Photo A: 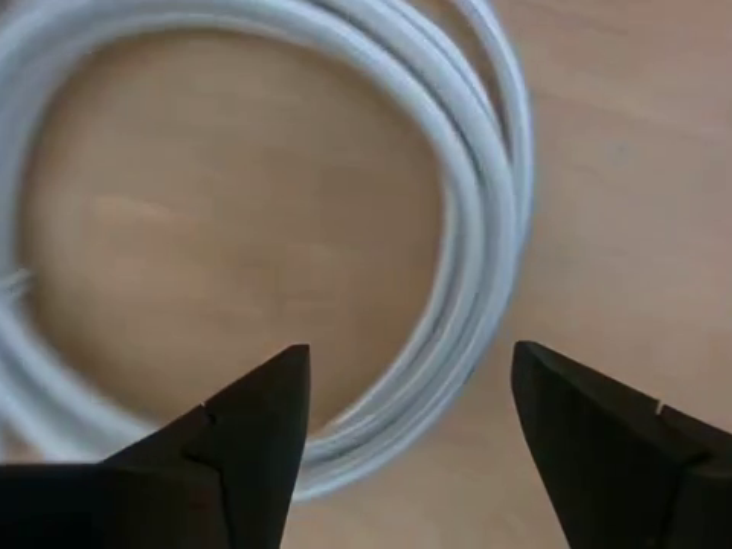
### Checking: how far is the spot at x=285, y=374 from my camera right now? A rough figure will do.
approx. 9 centimeters

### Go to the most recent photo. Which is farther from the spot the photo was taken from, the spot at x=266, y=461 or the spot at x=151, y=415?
the spot at x=151, y=415

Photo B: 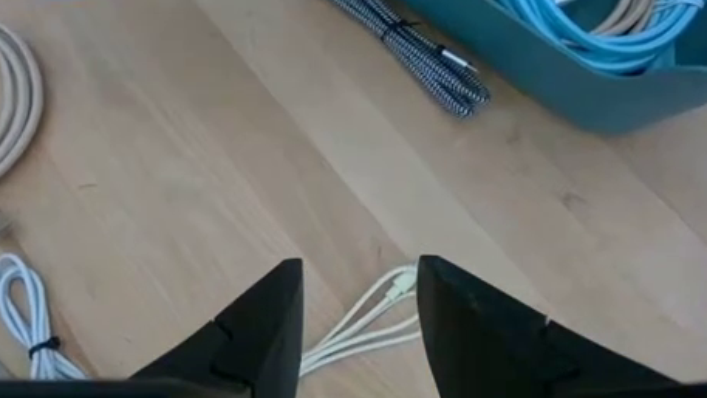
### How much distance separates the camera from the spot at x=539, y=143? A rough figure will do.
approx. 32 centimeters

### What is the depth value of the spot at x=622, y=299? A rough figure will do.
approx. 30 centimeters

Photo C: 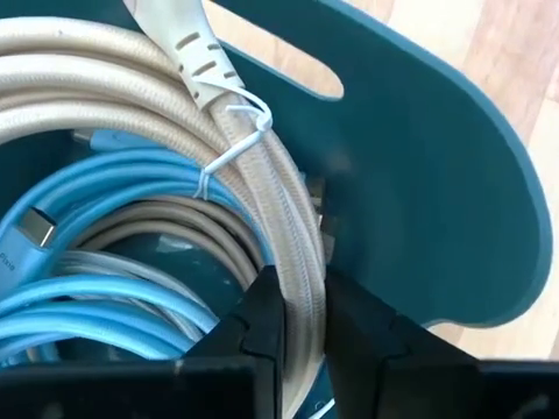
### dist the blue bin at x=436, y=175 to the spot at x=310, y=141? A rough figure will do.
approx. 5 centimeters

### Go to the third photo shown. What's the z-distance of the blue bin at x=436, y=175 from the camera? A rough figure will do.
approx. 10 centimeters

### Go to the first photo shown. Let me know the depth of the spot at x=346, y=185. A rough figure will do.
approx. 12 centimeters

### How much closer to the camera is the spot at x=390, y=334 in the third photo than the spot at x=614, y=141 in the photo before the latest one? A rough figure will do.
25 centimeters

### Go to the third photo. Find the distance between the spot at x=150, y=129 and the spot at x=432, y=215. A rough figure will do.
approx. 8 centimeters

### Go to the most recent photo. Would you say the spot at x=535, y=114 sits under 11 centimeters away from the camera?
nope

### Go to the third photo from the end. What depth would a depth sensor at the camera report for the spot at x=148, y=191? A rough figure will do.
approx. 12 centimeters

